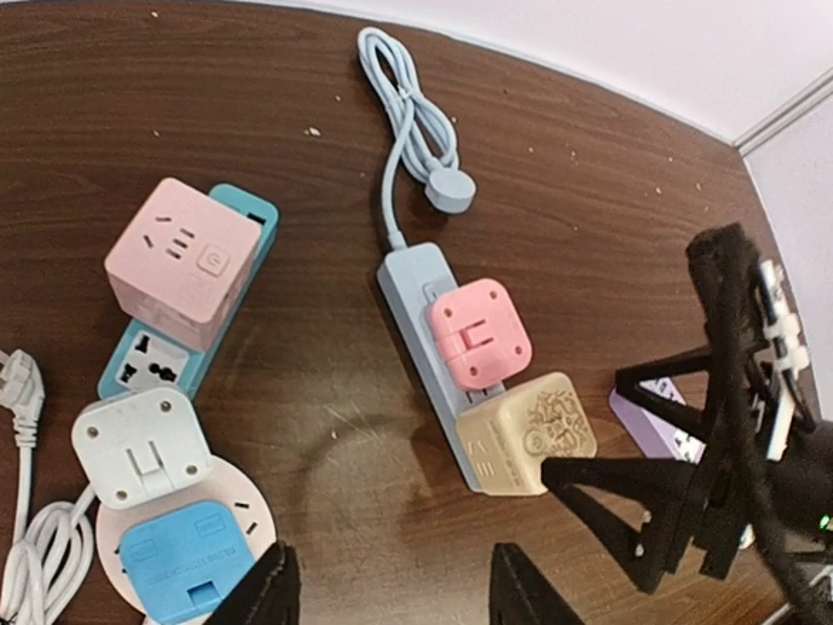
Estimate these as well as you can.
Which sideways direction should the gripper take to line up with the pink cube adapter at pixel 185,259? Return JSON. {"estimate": "left"}
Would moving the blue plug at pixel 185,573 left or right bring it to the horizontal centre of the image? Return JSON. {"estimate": "right"}
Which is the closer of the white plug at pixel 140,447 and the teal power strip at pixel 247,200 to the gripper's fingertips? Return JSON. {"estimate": "white plug"}
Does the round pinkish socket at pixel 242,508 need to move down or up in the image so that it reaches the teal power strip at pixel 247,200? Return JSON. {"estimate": "up"}
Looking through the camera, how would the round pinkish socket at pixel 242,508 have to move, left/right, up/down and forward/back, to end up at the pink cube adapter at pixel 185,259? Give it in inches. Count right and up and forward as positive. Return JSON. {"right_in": -0.6, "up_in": 5.1, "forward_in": -1.1}
